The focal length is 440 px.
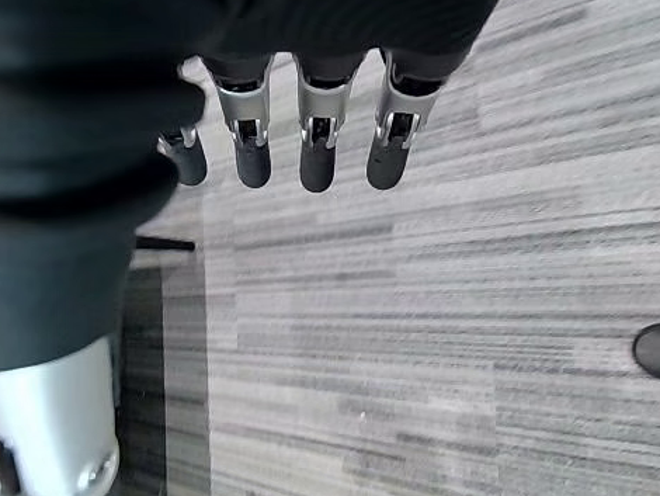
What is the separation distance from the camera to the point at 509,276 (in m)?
0.639

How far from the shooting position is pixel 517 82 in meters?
0.654

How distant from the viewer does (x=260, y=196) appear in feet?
2.872

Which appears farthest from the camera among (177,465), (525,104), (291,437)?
(177,465)

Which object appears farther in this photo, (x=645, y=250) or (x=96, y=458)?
(x=645, y=250)

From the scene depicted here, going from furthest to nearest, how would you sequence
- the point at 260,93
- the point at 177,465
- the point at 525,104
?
1. the point at 177,465
2. the point at 525,104
3. the point at 260,93

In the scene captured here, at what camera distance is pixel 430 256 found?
0.696 m

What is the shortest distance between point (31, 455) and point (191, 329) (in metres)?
0.930

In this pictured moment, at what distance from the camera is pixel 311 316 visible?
0.794m

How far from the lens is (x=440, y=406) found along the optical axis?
0.667m

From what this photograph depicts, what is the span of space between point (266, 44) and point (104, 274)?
48 mm

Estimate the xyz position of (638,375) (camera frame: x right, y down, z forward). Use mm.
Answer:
(364, 154, 559)

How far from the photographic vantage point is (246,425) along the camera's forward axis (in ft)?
2.769

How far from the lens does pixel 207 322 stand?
925 millimetres

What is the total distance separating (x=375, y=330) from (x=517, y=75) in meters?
0.415

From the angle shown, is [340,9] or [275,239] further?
[275,239]

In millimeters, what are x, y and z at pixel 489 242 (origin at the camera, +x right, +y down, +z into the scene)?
(221, -7, 654)

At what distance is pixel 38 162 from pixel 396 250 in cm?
68.8

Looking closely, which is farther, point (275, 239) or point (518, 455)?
point (275, 239)

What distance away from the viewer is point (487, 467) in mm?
622

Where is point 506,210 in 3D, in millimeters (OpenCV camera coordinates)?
(239, -50, 646)

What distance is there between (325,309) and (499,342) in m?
0.284
